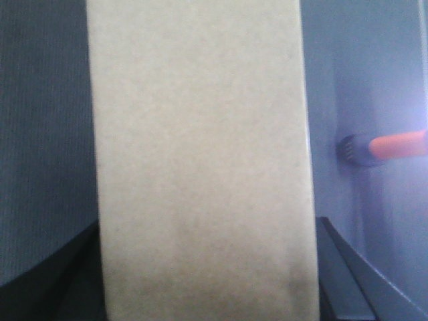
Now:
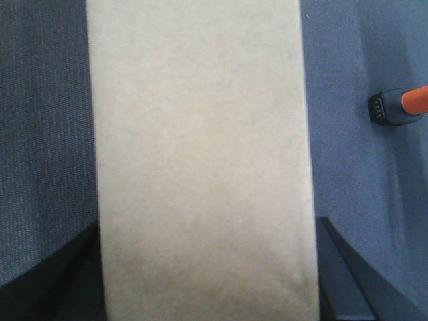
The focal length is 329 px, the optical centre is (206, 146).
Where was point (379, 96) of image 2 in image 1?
[350, 139]
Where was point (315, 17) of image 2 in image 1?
hidden
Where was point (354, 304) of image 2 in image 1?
on the gripper
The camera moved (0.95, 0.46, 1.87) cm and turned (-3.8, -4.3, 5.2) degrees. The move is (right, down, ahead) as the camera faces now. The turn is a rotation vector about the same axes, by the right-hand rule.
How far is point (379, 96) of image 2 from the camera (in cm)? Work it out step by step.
In image 1: (350, 139)
Lens distortion: small
Without the rotation = (350, 139) rotated by (3.8, 4.3, -5.2) degrees = (379, 102)
Disparity in y = 102 - 96 = 6 px, too small to triangulate
Depth by eye ≈ 38.1 cm
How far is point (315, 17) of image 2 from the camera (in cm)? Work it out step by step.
In image 1: hidden, so can't triangulate
Depth by eye ≈ 33.6 cm
